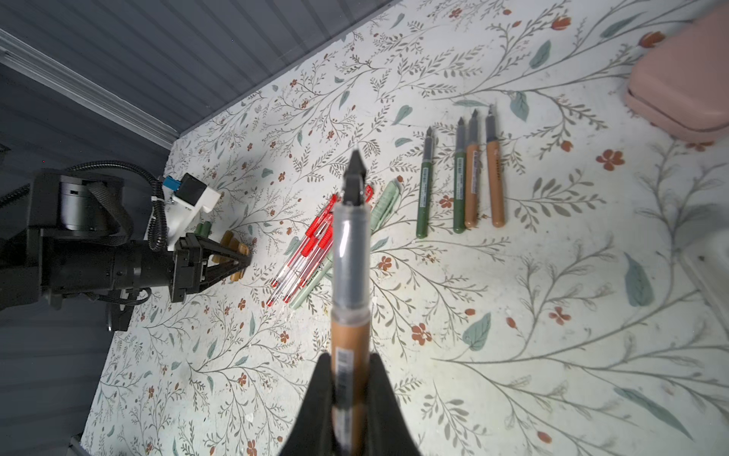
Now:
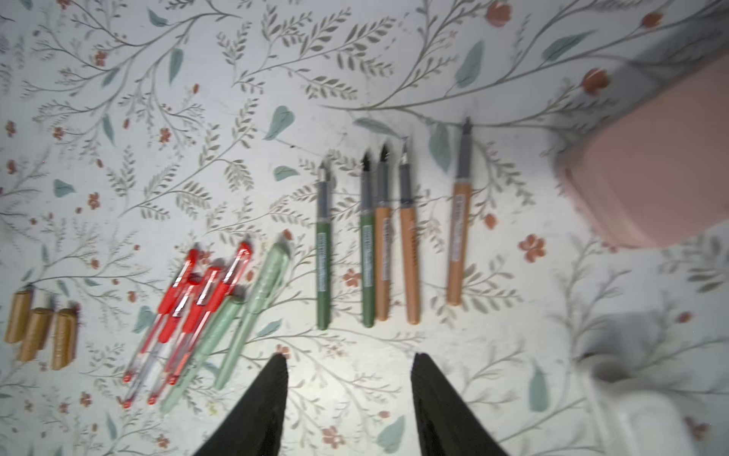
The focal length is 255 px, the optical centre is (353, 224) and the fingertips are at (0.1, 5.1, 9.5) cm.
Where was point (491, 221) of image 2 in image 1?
[567, 145]
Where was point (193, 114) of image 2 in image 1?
[349, 120]
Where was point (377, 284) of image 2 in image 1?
[467, 197]
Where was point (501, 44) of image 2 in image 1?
[565, 38]
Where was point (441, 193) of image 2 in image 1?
[521, 134]
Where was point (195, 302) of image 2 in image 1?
[330, 225]
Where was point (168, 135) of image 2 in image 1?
[332, 134]
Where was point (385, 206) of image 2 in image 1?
[474, 144]
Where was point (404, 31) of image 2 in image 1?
[491, 49]
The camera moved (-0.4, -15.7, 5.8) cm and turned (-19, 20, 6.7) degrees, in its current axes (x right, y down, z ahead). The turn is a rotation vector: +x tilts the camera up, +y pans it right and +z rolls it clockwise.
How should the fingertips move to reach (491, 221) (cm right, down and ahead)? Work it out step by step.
In image 1: (567, 145)
Lens distortion: small
Corrected for the turn = (567, 145) rotated by (19, -20, -6.7) degrees = (453, 46)
Parallax in y = 46 - 221 = -175 px
Pixels from centre = 46 - 224 = -178 px
Depth = (focal length * move down - pixels from centre * move ahead) / parallax = (255 * (-15.7) - (-178) * 5.8) / (-175) = (-4003.5 - (-1032.4)) / (-175) = -2971.1 / (-175) = 17.0 cm
Right of the camera = (x - centre x) * depth / focal length = (491 - 353) * 17.0 / 255 = 9.2 cm
Down from the camera = (y - centre y) * depth / focal length = (221 - 224) * 17.0 / 255 = -0.2 cm
Offset = (right, down, depth) - fingertips = (9.2, -0.2, 17.0) - (0.1, 5.1, 9.5) = (9.1, -5.3, 7.5) cm
Between the fingers? no
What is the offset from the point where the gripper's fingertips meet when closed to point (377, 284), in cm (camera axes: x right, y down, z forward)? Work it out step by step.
In image 1: (467, 197)
Lens distortion: small
Corrected for the turn = (467, 197) rotated by (19, -20, -6.7) degrees = (368, 102)
Parallax in y = 102 - 284 = -182 px
Pixels from centre = 102 - 224 = -122 px
Depth = (focal length * move down - pixels from centre * move ahead) / parallax = (255 * (-15.7) - (-122) * 5.8) / (-182) = (-4003.5 - (-707.6)) / (-182) = -3295.9 / (-182) = 18.1 cm
Right of the camera ~ 1.7 cm
Down from the camera ~ 4.0 cm
Offset = (right, down, depth) - fingertips = (1.7, 4.0, 18.1) - (0.1, 5.1, 9.5) = (1.6, -1.1, 8.6) cm
Between the fingers? no
